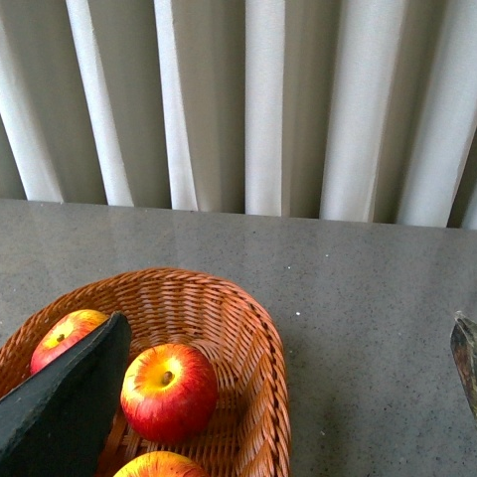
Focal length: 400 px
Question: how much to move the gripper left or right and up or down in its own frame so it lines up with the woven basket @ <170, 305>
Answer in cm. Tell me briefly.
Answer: Go 9.3 centimeters left and 19.5 centimeters down.

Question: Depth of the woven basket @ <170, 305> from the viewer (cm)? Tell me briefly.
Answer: Roughly 41.5 centimeters.

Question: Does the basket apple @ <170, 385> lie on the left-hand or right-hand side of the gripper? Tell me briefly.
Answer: That's left.

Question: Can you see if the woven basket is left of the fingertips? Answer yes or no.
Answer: yes

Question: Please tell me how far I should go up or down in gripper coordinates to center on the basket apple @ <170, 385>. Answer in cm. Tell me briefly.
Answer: Move 15.8 centimeters down.

